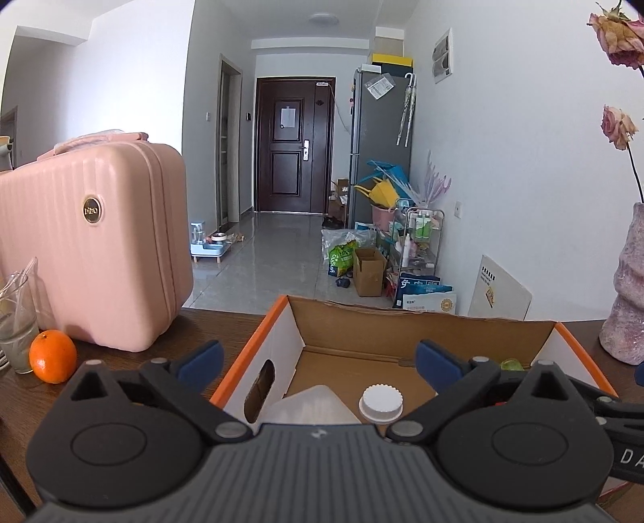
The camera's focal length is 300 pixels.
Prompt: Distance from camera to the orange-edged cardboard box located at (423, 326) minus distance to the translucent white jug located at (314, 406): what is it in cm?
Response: 9.3 centimetres

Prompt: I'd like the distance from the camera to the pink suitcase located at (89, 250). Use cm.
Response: 23.4 centimetres

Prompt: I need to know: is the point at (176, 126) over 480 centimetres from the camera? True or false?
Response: false

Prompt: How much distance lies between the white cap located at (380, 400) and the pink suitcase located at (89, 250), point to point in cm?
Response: 31.5 centimetres

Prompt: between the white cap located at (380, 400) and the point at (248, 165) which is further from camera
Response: the point at (248, 165)

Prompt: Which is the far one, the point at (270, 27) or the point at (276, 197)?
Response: the point at (276, 197)

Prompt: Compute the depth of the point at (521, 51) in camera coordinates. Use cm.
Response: 74.3 centimetres

